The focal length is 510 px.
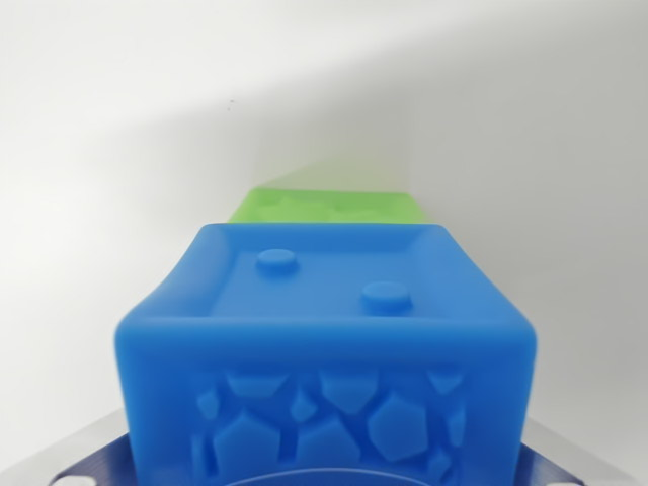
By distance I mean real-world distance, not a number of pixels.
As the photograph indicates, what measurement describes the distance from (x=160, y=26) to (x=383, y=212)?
88mm

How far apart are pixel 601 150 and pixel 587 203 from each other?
1.8 cm

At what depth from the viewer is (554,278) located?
181mm

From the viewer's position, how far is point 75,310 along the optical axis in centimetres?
18.4

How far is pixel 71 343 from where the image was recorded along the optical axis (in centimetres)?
18.8

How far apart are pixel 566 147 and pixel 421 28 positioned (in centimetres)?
6.1

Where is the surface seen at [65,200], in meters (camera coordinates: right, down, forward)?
(-0.089, -0.015, 0.173)

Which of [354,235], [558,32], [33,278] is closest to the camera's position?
[354,235]

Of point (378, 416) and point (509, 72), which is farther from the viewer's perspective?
point (509, 72)

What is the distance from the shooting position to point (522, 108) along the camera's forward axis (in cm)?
16.5

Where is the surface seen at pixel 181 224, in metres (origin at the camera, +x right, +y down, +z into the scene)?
(-0.051, -0.007, 0.175)

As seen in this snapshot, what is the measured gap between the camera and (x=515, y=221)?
175 mm

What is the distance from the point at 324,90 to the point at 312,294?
0.328ft

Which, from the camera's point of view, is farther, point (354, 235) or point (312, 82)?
point (312, 82)

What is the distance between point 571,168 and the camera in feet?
0.558

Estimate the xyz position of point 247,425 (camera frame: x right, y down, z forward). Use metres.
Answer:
(-0.012, 0.025, 0.072)

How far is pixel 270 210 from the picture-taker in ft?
0.499

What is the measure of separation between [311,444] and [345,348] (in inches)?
0.64

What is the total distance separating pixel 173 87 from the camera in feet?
0.534

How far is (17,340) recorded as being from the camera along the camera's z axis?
18.8cm

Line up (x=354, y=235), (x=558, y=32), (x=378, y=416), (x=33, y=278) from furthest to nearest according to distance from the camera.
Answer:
(x=33, y=278), (x=558, y=32), (x=354, y=235), (x=378, y=416)

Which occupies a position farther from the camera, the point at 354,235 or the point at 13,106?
the point at 13,106
